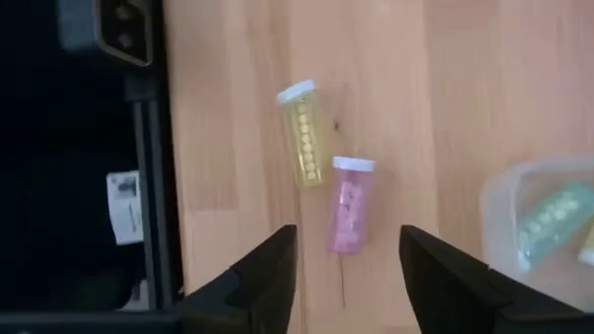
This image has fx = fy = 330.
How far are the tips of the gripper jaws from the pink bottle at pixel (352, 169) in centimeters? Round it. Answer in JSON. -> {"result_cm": 11}
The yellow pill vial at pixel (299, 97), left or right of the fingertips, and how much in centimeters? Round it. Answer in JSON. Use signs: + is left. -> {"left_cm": 3}
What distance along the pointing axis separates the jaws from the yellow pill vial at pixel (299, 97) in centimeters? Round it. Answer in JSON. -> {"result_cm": 14}
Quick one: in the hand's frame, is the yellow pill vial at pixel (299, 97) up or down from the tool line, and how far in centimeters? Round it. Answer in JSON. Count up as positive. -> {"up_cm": 3}
